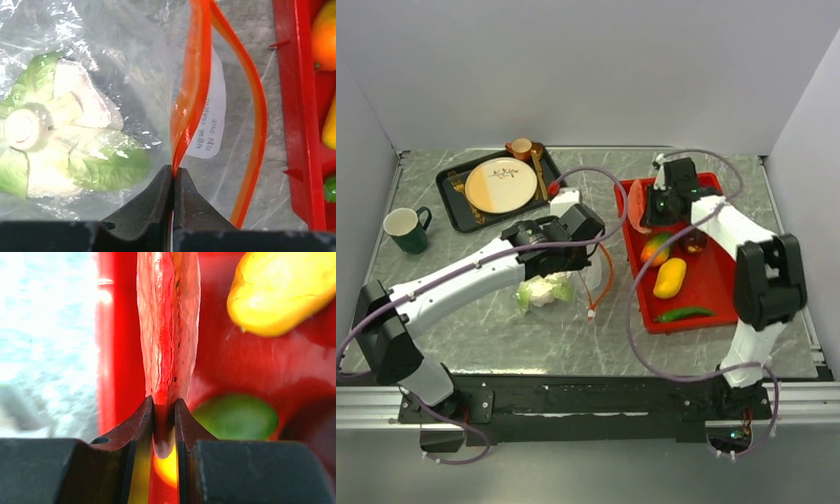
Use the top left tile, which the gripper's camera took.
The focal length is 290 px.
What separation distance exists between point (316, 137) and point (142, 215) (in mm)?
229

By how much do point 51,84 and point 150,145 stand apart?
125mm

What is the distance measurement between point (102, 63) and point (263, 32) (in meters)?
0.18

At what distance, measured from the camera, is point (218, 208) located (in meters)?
0.34

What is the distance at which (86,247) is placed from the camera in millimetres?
33

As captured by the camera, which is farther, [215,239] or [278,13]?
[278,13]

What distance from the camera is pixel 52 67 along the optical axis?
241 millimetres

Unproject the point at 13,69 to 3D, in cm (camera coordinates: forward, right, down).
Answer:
(29.9, -15.2, -5.6)

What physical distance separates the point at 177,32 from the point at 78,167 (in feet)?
0.56

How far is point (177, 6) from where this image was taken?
12.21 inches

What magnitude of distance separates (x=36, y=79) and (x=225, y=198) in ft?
0.77

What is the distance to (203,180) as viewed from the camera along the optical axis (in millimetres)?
335

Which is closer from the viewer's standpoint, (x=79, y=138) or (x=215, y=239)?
(x=215, y=239)

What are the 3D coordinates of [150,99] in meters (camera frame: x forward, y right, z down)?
(0.318, -0.018, -0.028)

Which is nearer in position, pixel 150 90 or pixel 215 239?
pixel 215 239

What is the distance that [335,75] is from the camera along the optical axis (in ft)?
1.07

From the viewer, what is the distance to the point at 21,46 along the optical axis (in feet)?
0.98

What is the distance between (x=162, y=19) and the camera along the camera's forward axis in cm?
31.0

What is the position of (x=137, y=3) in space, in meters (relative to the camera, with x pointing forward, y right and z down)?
(0.306, -0.031, -0.125)

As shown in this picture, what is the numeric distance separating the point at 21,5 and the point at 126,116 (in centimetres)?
14.4

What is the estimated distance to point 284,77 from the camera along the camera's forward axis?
0.31 meters

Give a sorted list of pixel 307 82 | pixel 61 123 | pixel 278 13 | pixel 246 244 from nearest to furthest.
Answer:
pixel 246 244 → pixel 61 123 → pixel 307 82 → pixel 278 13

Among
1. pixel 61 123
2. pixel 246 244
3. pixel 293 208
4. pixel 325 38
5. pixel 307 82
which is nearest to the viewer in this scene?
pixel 246 244
